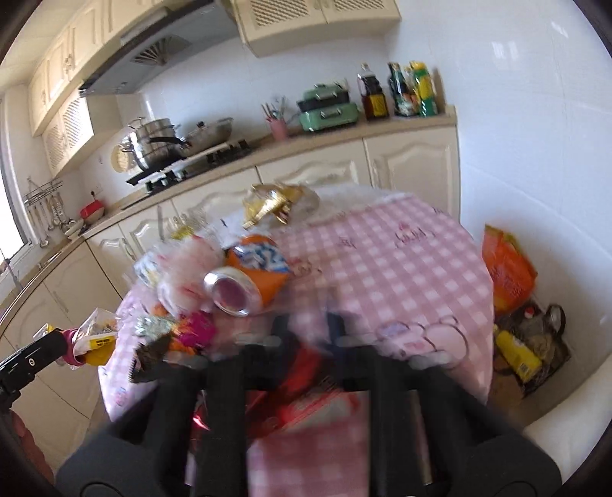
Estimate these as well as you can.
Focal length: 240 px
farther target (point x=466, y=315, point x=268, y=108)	point x=268, y=108
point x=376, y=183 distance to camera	88 centimeters
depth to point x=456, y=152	81 centimeters
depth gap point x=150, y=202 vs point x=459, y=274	69 centimeters
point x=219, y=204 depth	91 centimeters
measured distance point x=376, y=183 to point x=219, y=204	63 centimeters
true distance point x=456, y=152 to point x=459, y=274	86 centimeters
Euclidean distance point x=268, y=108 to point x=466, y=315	134 centimeters
